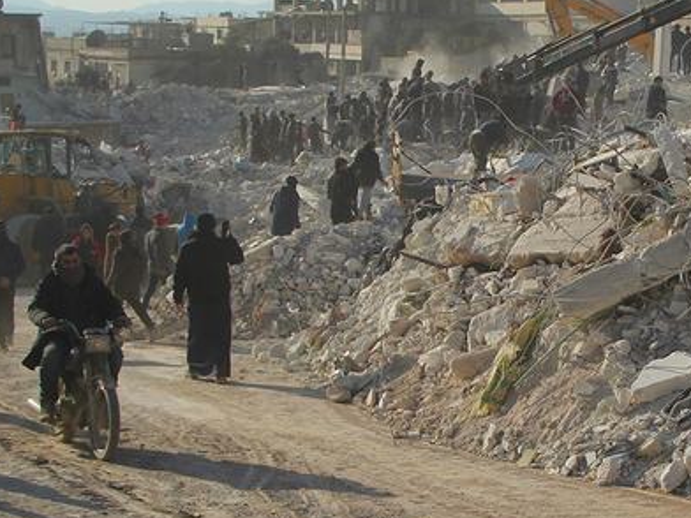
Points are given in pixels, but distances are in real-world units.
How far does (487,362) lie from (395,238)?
4.85 metres

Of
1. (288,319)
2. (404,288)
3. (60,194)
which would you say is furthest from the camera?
(60,194)

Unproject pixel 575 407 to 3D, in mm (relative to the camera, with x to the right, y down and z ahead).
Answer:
(1387, 903, 9151)

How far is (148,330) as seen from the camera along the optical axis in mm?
15499

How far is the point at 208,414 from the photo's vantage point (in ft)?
35.3

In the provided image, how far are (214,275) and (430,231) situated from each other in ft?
6.86

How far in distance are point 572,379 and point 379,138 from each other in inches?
810

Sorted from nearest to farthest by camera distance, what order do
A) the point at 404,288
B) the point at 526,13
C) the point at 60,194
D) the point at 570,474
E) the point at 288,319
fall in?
1. the point at 570,474
2. the point at 404,288
3. the point at 288,319
4. the point at 60,194
5. the point at 526,13

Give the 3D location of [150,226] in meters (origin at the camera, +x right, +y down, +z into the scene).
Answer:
(-2.18, -0.37, 17.85)

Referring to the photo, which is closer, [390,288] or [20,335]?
[390,288]

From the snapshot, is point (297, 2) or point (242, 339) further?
point (297, 2)

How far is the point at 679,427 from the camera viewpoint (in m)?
8.48

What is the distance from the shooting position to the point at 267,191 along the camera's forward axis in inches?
1009

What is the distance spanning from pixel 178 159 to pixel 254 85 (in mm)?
24232

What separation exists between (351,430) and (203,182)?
57.6 feet

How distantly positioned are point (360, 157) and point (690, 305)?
8.93 meters

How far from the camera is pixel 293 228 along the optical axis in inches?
671

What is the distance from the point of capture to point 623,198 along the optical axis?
34.0 ft

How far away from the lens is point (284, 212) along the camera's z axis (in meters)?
16.9

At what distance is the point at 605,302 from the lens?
952cm

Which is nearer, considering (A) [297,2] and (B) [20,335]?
(B) [20,335]

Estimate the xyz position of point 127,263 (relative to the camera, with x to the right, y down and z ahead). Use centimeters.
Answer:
(-210, 5, 1539)

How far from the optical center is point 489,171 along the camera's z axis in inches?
613
